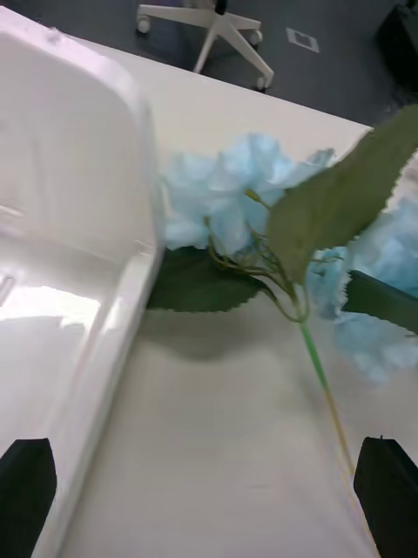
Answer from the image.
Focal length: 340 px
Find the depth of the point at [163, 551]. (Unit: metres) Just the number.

0.172

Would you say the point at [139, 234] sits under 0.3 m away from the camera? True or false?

True.

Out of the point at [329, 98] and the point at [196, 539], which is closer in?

point at [196, 539]

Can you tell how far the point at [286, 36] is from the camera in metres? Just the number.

2.055

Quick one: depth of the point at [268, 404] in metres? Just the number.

0.223

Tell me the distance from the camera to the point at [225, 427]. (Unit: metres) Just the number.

0.208

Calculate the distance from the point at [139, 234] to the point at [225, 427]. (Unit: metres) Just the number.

0.127

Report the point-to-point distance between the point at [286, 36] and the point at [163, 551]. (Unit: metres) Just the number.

2.535

